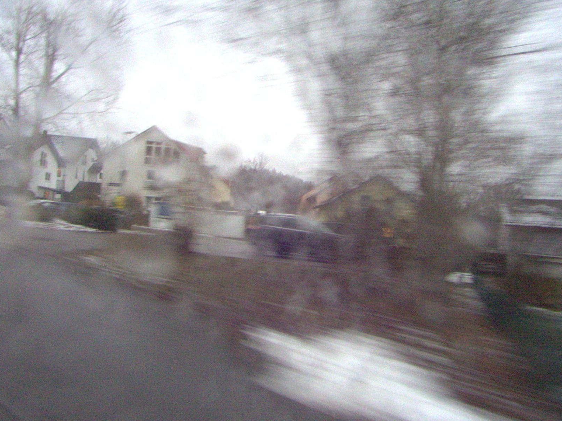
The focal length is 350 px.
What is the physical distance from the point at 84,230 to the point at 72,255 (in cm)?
830

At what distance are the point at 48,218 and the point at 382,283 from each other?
1455 cm

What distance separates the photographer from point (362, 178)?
28.1 ft

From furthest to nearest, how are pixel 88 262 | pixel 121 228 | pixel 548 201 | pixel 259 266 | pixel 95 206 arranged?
pixel 95 206
pixel 121 228
pixel 548 201
pixel 259 266
pixel 88 262

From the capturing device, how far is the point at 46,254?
7591mm

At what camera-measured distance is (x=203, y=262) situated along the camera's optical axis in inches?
338

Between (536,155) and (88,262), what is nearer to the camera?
(88,262)

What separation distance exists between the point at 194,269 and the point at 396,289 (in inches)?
210

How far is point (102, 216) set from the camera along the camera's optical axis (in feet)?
55.2

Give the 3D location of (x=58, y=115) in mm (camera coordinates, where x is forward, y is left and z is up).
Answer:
(22381, 14699, 6061)

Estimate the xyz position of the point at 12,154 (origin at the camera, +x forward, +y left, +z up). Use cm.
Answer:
(2140, 1710, 341)

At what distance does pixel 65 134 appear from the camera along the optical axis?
25947 mm

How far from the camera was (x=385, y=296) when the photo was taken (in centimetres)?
759

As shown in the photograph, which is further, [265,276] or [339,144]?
[265,276]

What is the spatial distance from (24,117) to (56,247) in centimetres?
1770

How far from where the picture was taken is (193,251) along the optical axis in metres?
9.98

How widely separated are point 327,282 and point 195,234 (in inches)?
180

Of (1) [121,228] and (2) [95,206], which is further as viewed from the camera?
(2) [95,206]

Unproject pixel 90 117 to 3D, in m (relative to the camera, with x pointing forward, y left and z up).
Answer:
(24.72, 13.87, 6.52)

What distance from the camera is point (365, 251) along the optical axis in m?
8.49

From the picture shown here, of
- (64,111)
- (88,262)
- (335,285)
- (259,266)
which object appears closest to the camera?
(335,285)

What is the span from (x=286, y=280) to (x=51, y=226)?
12662 mm

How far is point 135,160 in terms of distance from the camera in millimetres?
38547
